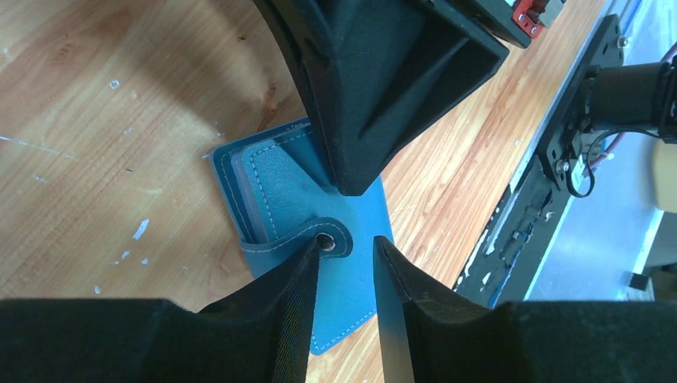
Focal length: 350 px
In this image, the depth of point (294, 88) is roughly 16.3 cm.
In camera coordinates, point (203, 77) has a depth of 13.9 cm.
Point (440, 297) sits 7.9 cm from the camera.
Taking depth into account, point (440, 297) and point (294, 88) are 12.1 cm apart.
